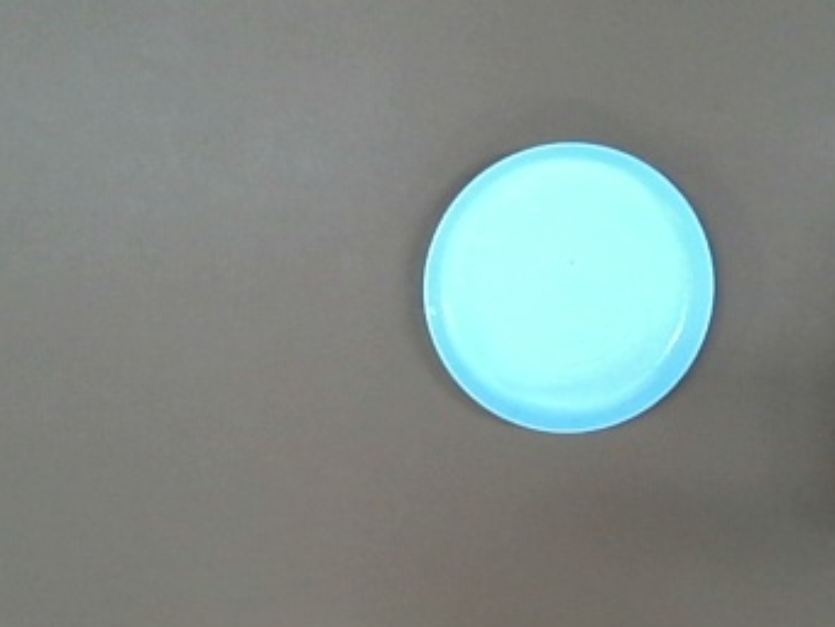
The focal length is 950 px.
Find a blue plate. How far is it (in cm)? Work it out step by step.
Pixel: (569, 268)
Edges: (439, 352), (697, 223)
Apparent span = sqrt((697 - 439)**2 + (352 - 223)**2) = 288 px
True span ~ 18.5 cm
Distance from the camera = focal length * true span / apparent span = 950 * 18.5 / 288 = 61.0 cm
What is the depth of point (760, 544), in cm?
65.2
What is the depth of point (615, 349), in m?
0.627
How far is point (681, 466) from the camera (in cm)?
64.5
